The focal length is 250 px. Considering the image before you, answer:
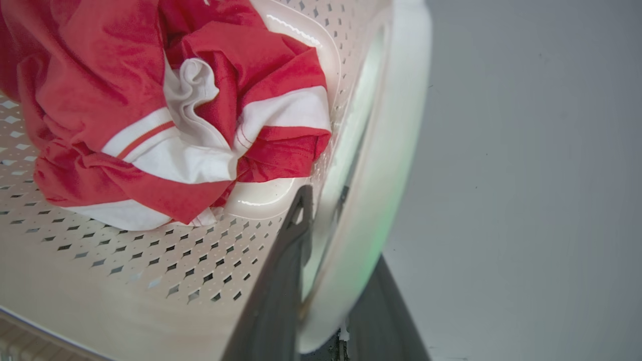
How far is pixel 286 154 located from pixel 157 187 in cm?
10.0

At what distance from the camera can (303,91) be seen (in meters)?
0.199

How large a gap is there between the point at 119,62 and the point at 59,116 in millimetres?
51

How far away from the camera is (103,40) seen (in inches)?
5.68

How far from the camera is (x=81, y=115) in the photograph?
0.145 meters

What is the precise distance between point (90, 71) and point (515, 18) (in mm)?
507

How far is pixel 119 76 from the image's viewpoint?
5.81 inches

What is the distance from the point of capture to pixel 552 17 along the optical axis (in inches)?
13.87

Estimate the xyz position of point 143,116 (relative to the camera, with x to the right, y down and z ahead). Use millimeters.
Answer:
(-107, -37, 149)

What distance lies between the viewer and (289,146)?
0.218m

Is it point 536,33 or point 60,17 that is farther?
point 536,33

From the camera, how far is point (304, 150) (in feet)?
0.718

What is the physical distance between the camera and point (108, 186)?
168mm

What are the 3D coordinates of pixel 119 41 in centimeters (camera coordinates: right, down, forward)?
(-12.3, -8.3, 14.7)

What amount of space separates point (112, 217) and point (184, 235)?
0.051 metres

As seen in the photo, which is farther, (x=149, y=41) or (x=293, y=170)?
(x=293, y=170)

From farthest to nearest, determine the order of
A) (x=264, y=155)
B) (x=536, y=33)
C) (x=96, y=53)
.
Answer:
(x=536, y=33), (x=264, y=155), (x=96, y=53)

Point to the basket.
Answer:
[125,260]
